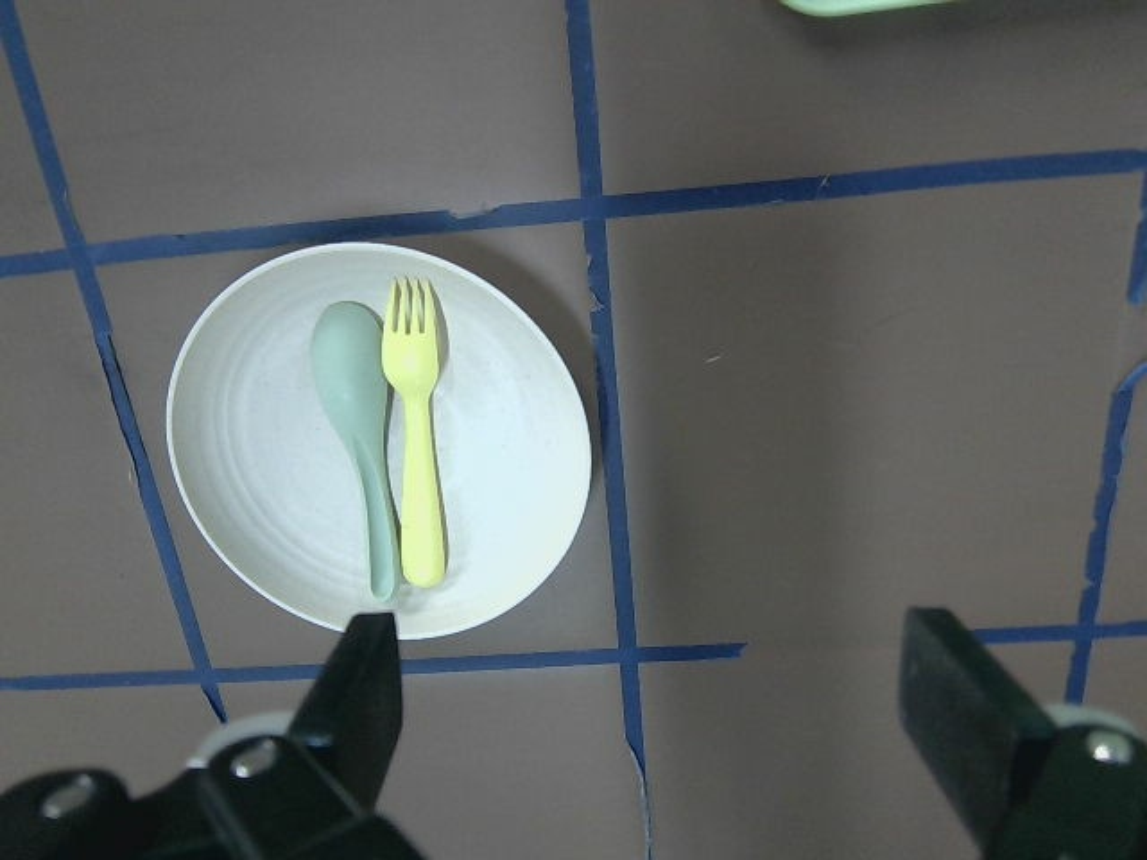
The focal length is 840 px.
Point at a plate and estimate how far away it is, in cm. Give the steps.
Pixel: (264, 473)
Edges: (167, 410), (590, 469)
Apparent size = sqrt((590 - 167)^2 + (469 - 410)^2) = 427 px
True size: about 19.7 cm
Distance = focal length * true size / apparent size = 840 * 19.7 / 427 = 38.8 cm
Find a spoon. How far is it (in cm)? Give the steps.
Pixel: (352, 386)
Edges: (340, 301), (376, 597)
Apparent size = sqrt((376 - 340)^2 + (597 - 301)^2) = 298 px
True size: about 14.8 cm
Distance = focal length * true size / apparent size = 840 * 14.8 / 298 = 41.7 cm
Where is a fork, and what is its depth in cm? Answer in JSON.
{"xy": [413, 318], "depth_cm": 37.8}
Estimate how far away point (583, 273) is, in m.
0.382
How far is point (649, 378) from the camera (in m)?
0.399
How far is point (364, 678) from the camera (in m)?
0.122
